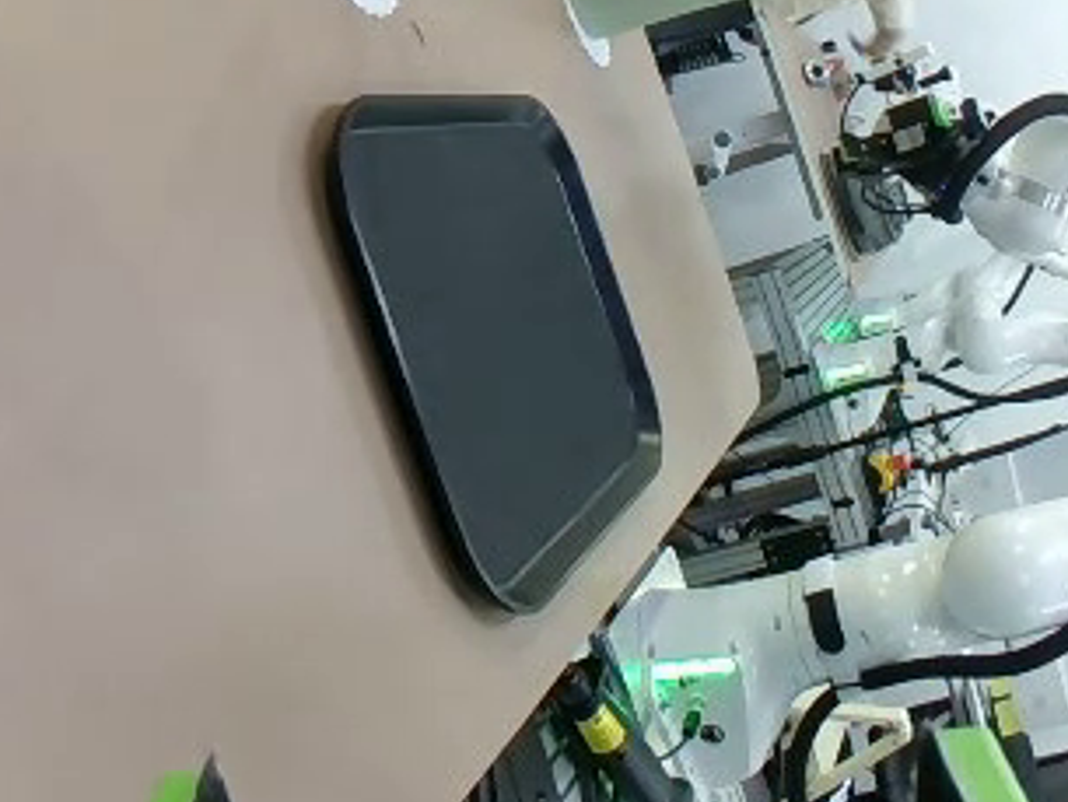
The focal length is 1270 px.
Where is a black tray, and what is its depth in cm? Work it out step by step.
Position in the image: (460, 208)
Edges: (423, 99), (581, 552)
Size in the image = sqrt((581 - 423)^2 + (552 - 99)^2) = 480 px
Actual size: about 27.4 cm
Depth = focal length * actual size / size in the image = 1270 * 27.4 / 480 = 72.5 cm
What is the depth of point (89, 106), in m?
0.42
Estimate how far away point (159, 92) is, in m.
0.47
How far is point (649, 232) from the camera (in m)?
1.10
